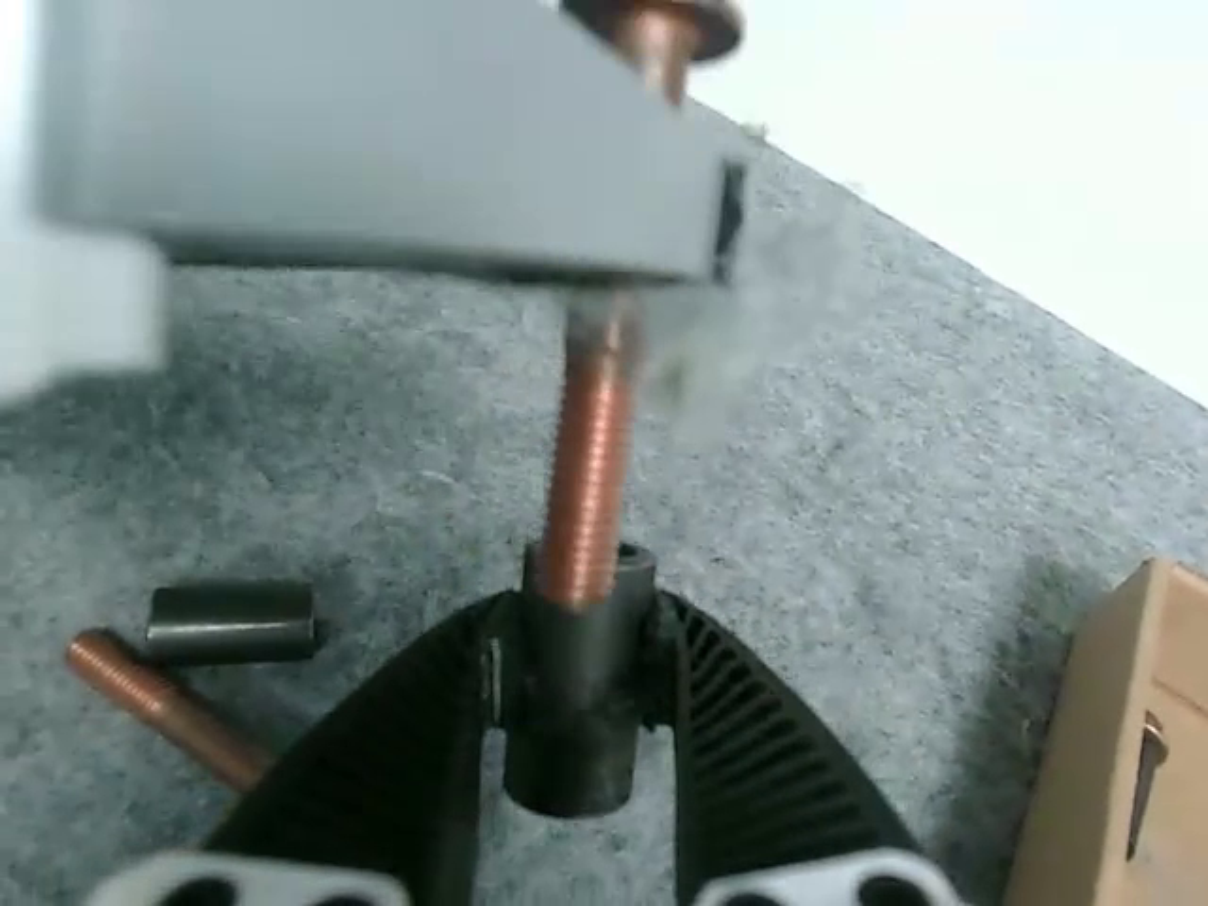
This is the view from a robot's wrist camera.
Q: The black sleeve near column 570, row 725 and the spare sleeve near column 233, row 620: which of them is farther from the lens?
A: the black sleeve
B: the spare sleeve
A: B
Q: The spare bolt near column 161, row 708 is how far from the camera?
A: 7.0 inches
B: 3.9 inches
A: A
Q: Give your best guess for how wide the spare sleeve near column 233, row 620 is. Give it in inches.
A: 0.7 inches
